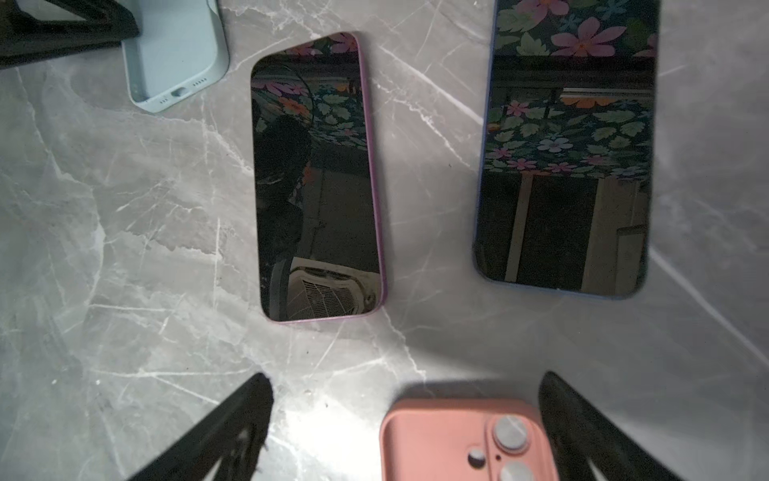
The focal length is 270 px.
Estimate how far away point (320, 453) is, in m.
0.14
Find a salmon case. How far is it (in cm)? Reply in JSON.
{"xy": [457, 441], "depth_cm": 12.3}
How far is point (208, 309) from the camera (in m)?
0.16
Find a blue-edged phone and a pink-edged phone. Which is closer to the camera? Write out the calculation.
Blue-edged phone: at (566, 158), depth ≈ 12.2 cm
Pink-edged phone: at (316, 179), depth ≈ 14.9 cm
Compare the depths: 12.2 < 14.9
Closer to the camera: blue-edged phone
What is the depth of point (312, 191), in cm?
14.9
